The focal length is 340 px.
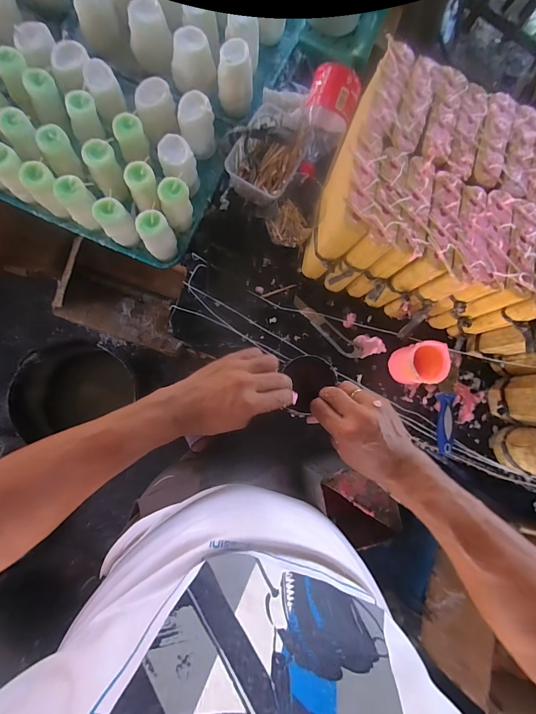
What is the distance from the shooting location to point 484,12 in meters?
1.655

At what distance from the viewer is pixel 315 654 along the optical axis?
0.225 meters

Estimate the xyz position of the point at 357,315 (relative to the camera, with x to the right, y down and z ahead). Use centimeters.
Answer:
(18.5, -8.6, 71.6)

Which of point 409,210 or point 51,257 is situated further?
point 51,257

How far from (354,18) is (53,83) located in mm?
1170

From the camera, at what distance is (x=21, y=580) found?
3.200ft

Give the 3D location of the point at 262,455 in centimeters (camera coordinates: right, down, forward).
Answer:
(-2.3, 39.2, 136.3)

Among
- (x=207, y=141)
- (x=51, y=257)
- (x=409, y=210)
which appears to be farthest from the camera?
(x=51, y=257)

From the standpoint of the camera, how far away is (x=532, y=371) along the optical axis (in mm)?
663

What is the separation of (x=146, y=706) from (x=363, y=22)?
1.793 m

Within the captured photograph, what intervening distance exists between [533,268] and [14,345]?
5.350ft

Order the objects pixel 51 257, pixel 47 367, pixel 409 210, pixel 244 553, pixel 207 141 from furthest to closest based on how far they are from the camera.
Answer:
pixel 51 257
pixel 47 367
pixel 207 141
pixel 409 210
pixel 244 553

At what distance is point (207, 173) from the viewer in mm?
727

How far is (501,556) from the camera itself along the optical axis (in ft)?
1.114

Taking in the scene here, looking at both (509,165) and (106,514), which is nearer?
(509,165)

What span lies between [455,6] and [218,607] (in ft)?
8.215

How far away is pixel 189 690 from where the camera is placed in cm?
17.4

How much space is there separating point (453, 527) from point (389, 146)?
1.731 feet

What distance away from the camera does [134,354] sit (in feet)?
4.596

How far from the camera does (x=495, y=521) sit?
0.358 metres

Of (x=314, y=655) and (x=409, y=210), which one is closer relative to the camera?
(x=314, y=655)

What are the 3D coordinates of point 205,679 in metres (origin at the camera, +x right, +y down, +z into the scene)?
(-0.033, 0.172, 0.181)

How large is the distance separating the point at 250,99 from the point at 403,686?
0.913 m
